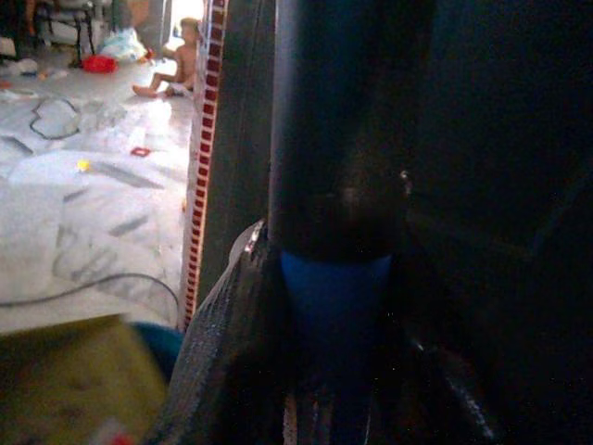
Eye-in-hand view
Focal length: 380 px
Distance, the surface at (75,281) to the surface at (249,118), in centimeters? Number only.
81
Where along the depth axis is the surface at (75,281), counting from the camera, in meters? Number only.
1.05
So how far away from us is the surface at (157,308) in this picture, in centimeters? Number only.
103
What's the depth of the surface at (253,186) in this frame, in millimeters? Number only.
615
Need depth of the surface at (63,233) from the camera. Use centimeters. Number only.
120
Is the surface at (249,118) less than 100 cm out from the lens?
Yes
